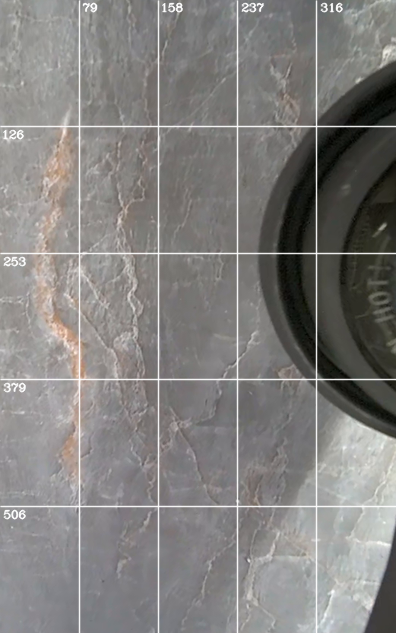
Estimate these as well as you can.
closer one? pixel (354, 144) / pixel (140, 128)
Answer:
pixel (354, 144)
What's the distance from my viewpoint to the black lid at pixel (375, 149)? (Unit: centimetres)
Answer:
9.1
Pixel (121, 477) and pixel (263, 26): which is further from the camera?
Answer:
pixel (121, 477)
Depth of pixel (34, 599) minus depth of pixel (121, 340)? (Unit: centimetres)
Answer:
5.0
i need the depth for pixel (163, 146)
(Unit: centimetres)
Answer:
21.1
